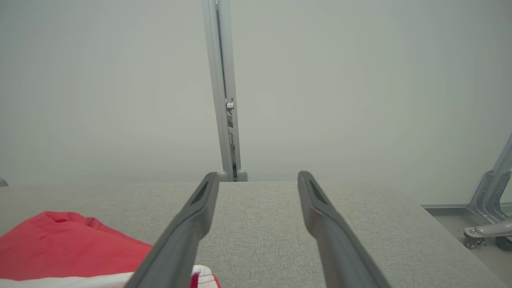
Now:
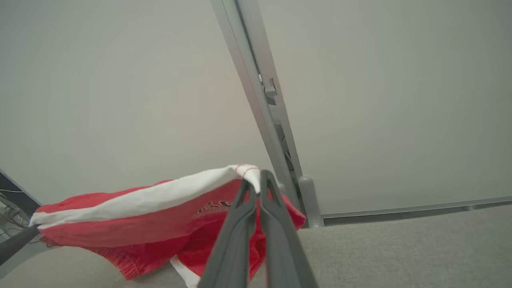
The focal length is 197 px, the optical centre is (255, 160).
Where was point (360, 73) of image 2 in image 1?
[281, 110]
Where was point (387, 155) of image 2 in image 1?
[292, 163]
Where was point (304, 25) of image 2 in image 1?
[255, 76]
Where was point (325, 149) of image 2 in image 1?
[257, 152]
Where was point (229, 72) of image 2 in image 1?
[206, 88]
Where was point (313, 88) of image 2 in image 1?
[255, 112]
